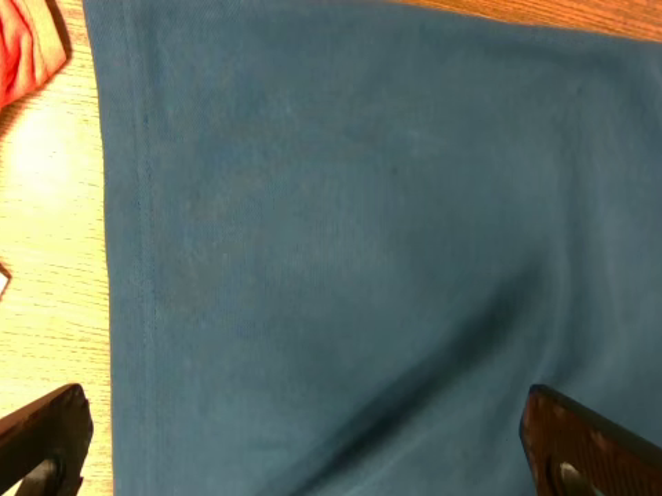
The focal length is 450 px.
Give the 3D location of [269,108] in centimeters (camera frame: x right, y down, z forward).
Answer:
(-2.9, -6.7, 21.3)

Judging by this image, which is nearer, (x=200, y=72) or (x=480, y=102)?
(x=200, y=72)

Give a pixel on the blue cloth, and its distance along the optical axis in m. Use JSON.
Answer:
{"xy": [392, 234], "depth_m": 0.234}

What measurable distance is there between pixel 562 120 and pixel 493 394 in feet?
0.514

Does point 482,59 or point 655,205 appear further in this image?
point 655,205

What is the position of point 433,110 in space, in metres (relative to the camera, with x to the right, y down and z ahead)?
(0.052, -0.070, 0.229)

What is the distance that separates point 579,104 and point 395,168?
0.109m

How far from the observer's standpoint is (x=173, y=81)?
0.663ft

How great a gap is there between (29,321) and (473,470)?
25.4cm

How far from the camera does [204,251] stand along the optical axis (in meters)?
0.216

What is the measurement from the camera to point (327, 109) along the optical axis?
21.8cm

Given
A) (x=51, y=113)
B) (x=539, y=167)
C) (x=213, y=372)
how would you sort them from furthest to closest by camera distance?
(x=539, y=167), (x=213, y=372), (x=51, y=113)

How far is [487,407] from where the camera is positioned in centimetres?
26.1

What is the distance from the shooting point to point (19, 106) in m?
0.191

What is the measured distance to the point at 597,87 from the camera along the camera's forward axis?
24.6cm

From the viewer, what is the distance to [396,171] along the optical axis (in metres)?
0.230

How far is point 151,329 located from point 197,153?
0.089 meters

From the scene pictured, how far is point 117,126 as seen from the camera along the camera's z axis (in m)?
0.200
